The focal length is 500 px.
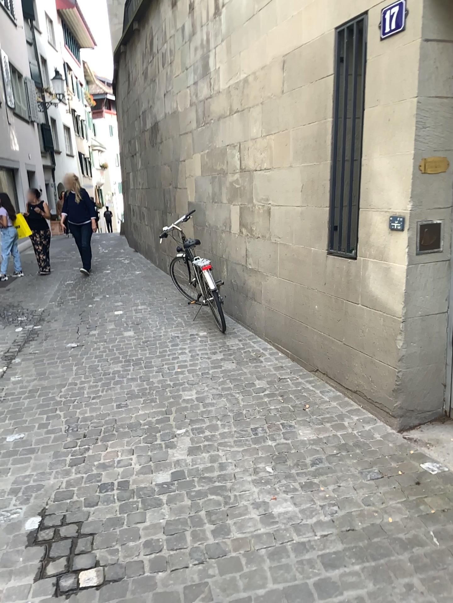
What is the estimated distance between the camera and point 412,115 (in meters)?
2.62

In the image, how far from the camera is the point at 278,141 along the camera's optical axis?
3941 mm

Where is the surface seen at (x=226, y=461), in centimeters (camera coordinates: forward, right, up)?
(271, 1, -90)

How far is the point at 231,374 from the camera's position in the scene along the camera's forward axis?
12.7 feet

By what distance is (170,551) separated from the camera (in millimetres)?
2092

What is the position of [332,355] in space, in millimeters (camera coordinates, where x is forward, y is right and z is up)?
(3521, 752, -428)

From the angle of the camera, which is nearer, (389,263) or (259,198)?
(389,263)

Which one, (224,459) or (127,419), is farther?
(127,419)

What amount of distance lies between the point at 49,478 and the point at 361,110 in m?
2.82

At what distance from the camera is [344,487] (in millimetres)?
2410

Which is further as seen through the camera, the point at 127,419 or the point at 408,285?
the point at 127,419

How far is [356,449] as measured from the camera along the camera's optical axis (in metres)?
2.72

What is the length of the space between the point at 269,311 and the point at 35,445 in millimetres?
2203

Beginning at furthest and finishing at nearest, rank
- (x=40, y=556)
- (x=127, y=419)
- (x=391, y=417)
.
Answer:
(x=127, y=419)
(x=391, y=417)
(x=40, y=556)

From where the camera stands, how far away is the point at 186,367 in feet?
13.3

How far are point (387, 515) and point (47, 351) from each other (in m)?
3.51

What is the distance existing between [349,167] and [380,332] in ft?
3.75

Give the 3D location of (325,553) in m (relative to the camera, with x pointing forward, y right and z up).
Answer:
(2.00, 0.40, -1.04)

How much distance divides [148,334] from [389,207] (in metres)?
2.86

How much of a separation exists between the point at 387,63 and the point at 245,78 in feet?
6.81

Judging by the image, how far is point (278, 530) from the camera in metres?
2.16

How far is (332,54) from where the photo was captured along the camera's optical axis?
324 centimetres

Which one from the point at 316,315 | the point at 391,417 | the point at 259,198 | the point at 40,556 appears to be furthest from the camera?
the point at 259,198
